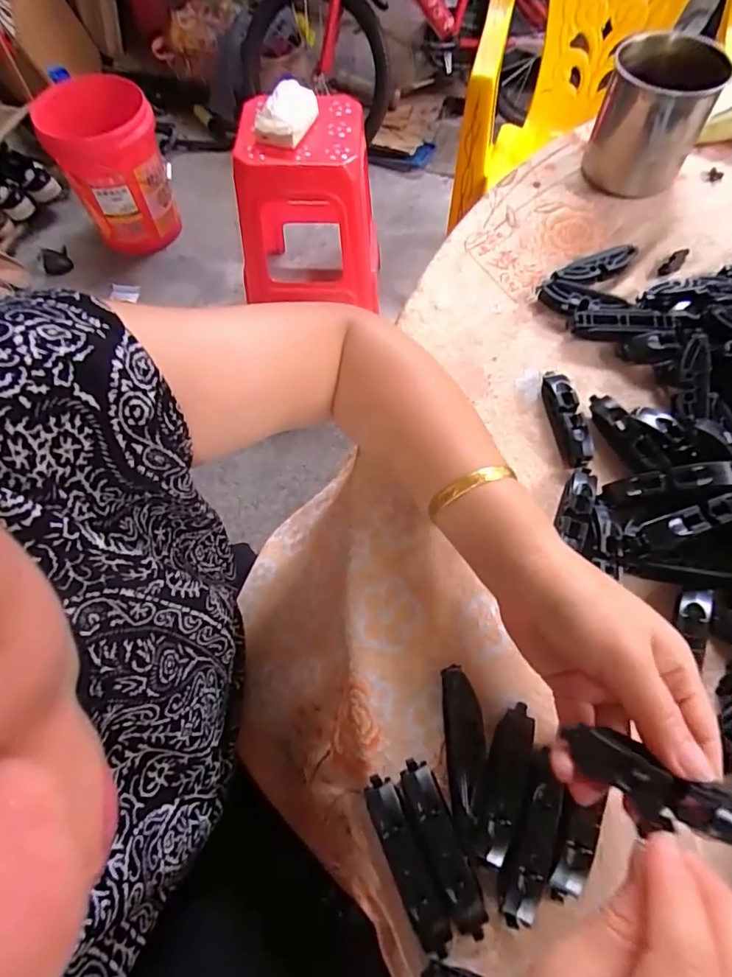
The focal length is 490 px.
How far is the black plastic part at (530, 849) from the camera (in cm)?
25.2
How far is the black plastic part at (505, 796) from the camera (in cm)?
26.4
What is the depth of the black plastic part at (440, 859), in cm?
25.3
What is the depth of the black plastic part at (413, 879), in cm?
25.1
